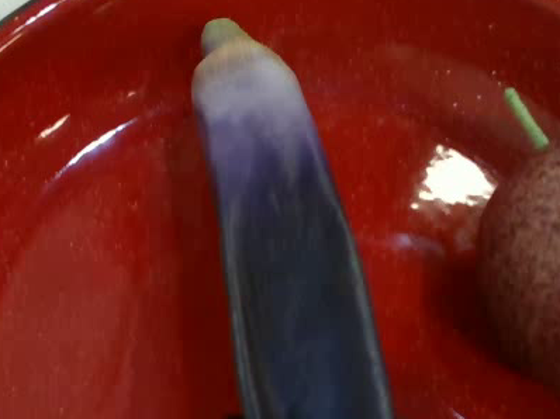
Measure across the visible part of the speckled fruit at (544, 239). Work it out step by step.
Actual size ≈ 5.4 cm
Edges: (544, 152), (544, 381)
Apparent size = 381 − 152 = 229 px
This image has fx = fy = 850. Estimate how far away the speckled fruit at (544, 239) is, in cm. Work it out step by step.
Depth = focal length × actual size ÷ apparent size = 850 × 5.4 ÷ 229 = 20.0 cm
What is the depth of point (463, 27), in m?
0.243
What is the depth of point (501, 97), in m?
0.247
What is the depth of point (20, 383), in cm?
24.1
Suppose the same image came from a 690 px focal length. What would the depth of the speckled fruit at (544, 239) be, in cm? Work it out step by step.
Depth = focal length × actual size ÷ apparent size = 690 × 5.4 ÷ 229 = 16.3 cm
